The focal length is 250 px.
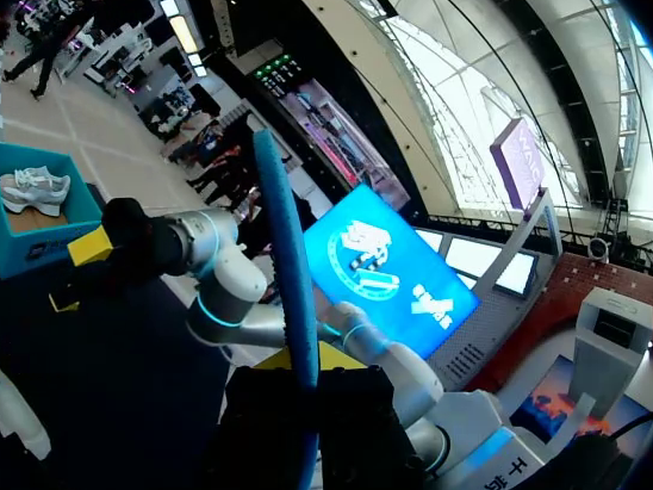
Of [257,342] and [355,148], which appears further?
[355,148]

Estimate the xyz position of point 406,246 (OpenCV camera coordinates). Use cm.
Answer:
(46.7, 0.7, 141.5)

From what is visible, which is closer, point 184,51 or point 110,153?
point 110,153

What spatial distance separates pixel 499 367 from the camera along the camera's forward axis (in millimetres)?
1766

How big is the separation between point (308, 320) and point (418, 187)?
265.04 inches

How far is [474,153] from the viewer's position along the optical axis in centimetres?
429.9

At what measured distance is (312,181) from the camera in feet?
21.354

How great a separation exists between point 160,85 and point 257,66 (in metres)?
2.746

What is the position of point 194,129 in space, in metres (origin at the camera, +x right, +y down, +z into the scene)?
(-3.288, -2.941, 5.262)

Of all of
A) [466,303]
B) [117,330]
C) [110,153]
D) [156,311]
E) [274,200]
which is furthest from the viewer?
[110,153]

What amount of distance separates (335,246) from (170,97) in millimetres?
6691

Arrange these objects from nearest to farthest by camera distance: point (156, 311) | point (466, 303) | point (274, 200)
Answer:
point (274, 200) → point (156, 311) → point (466, 303)

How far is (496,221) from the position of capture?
430.2 centimetres

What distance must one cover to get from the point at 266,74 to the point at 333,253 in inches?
253.37

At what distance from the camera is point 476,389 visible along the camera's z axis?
1.798 meters

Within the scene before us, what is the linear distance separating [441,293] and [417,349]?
0.340 meters

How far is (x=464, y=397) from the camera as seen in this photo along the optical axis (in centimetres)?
41.9

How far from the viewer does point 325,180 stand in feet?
21.288

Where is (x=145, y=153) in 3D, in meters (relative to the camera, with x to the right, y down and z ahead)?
(-3.508, -1.817, 3.771)

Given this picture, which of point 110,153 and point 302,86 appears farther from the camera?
point 302,86

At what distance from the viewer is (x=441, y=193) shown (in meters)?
5.766

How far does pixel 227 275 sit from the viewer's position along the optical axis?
39.7 cm

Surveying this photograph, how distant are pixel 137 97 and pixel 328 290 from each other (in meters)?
6.892
